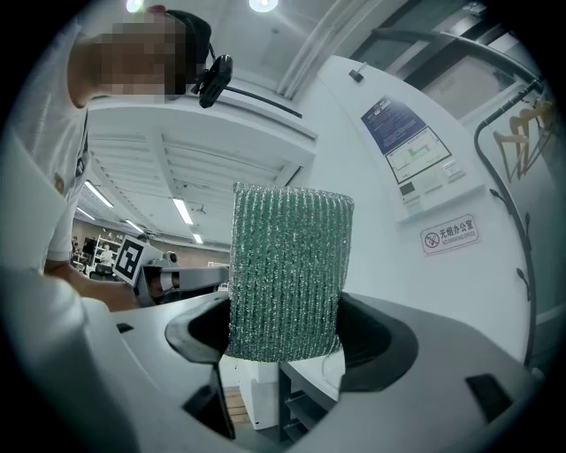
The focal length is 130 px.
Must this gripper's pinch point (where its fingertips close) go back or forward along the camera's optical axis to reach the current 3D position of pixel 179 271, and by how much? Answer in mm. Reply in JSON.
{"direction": "forward", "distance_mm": 40}

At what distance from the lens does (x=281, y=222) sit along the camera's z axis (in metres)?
0.097

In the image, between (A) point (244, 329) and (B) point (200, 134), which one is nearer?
(A) point (244, 329)

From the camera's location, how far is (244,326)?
86 millimetres

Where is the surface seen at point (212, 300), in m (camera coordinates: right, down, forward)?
(-0.052, 0.053, 0.082)

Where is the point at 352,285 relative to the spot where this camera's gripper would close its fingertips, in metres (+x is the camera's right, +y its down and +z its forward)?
(0.418, 0.306, 0.616)

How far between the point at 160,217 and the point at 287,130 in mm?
3989

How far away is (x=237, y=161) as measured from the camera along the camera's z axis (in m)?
1.828

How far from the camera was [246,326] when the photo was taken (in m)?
0.087

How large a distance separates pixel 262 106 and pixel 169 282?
5.654 feet

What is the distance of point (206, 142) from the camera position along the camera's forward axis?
1459mm

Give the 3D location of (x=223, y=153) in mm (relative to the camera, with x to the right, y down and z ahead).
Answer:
(-880, -1045, 1675)

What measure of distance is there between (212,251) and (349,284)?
17.835 ft

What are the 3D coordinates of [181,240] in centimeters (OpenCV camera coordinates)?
(-387.9, 52.2, 428.8)

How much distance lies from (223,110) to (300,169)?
3.829 feet

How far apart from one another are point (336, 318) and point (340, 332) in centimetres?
1.2

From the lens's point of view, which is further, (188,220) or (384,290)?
(188,220)

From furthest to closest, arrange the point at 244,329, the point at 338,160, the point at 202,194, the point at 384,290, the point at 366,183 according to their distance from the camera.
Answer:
the point at 202,194 → the point at 338,160 → the point at 366,183 → the point at 384,290 → the point at 244,329

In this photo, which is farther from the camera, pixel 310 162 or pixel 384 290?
pixel 310 162

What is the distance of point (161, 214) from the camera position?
111.75 inches

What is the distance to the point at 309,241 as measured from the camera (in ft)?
0.318

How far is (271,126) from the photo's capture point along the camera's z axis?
1.301m

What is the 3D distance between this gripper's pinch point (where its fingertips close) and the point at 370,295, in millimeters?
752

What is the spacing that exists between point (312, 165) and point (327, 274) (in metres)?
1.548

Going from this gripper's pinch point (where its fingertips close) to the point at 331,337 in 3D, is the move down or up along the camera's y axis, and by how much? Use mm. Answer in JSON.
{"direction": "down", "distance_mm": 41}

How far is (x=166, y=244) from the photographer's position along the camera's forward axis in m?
4.187

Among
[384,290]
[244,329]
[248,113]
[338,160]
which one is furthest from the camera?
[248,113]
